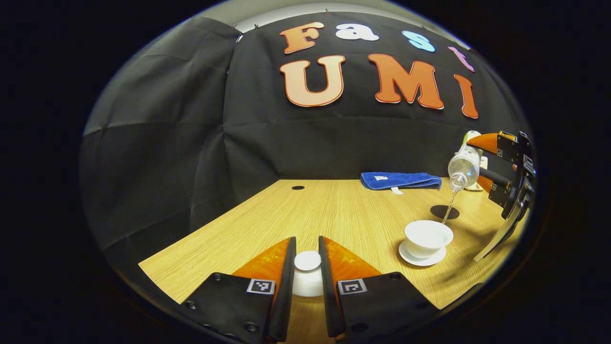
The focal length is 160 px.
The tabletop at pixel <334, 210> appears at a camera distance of 0.42 meters.
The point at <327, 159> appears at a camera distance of 0.70 meters.
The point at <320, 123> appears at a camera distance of 0.64 meters.
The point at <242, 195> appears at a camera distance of 0.74 meters.
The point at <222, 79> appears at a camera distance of 0.54 meters.
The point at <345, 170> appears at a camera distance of 0.70 meters.
